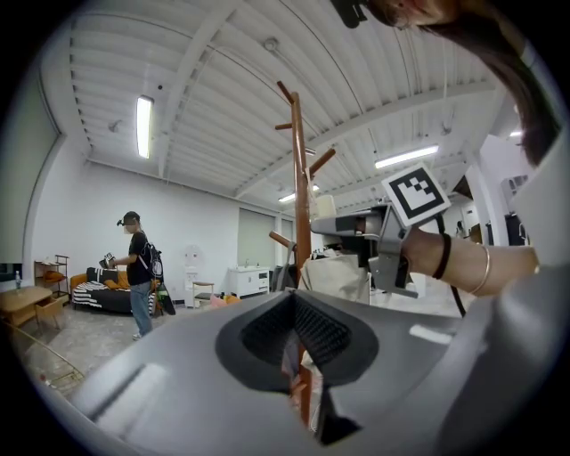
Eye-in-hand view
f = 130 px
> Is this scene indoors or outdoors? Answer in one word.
Indoors
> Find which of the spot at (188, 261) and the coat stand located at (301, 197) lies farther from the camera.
The spot at (188, 261).
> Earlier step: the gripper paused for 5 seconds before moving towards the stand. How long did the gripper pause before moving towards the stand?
The gripper paused for 5 seconds.
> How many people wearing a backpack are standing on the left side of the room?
One person
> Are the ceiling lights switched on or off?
The ceiling lights are switched on.
